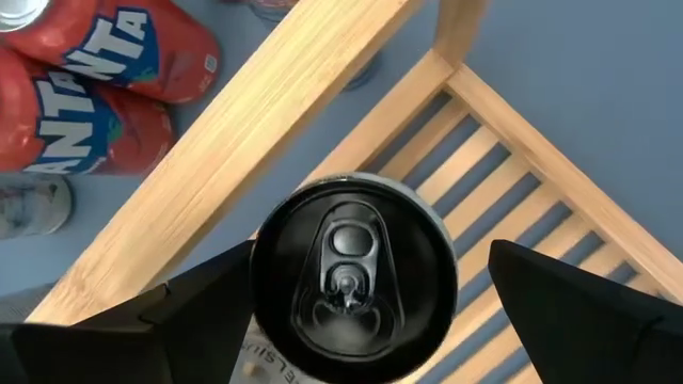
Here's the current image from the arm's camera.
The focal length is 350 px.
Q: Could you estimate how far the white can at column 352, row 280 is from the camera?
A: around 8.4 centimeters
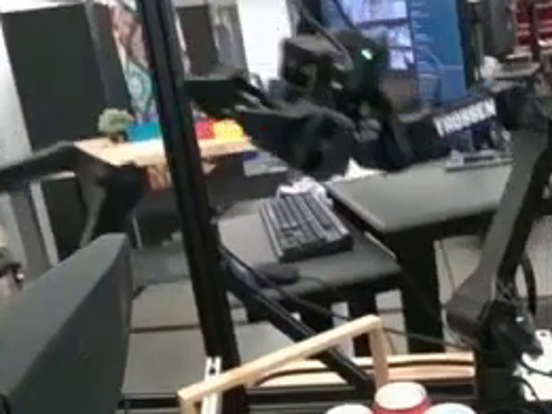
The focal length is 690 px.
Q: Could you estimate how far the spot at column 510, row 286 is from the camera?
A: around 87.9 centimeters
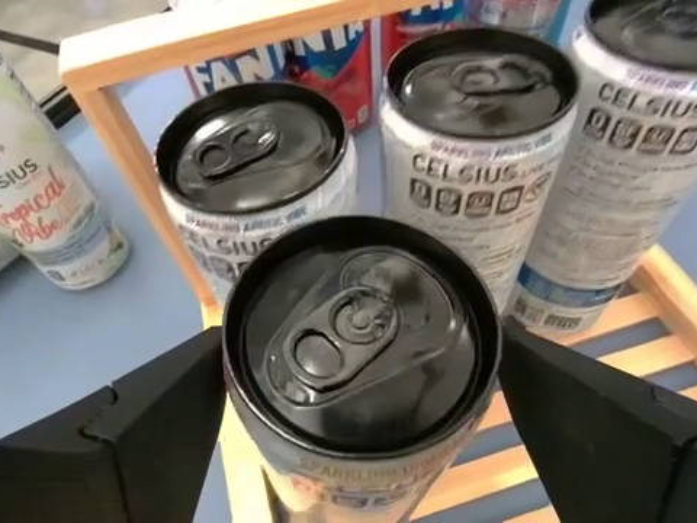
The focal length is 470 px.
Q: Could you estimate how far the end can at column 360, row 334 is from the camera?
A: around 9.3 centimeters
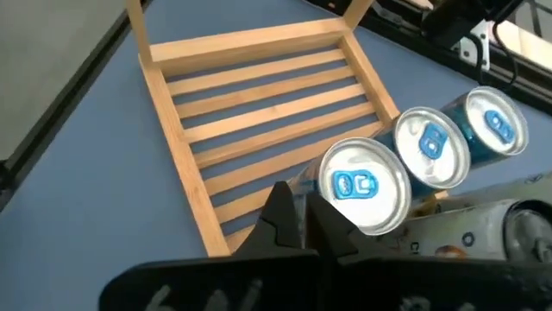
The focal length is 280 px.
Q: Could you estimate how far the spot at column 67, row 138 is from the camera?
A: around 23.8 centimeters
